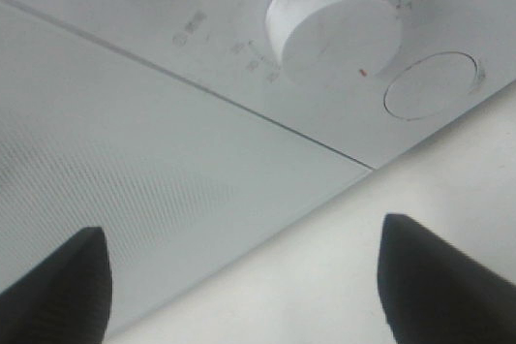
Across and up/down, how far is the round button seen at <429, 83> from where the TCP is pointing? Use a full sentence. The sideways and vertical offset from the gripper's axis to the round button seen at <429, 83> is 73 millimetres right and 24 millimetres up.
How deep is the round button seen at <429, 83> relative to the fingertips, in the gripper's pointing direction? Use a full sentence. Along the tool axis, the round button seen at <429, 83> sits beyond the tool tip by 69 millimetres.
